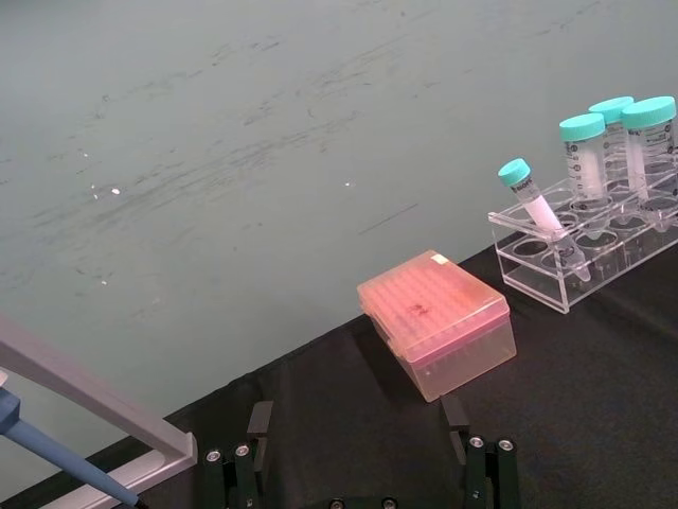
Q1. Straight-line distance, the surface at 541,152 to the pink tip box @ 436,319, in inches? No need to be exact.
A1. 25

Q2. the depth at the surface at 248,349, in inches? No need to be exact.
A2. 29

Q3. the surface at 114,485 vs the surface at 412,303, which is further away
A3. surface at 412,303

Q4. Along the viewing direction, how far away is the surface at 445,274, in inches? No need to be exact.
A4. 14

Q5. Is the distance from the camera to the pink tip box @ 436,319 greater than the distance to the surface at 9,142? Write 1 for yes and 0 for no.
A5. 0

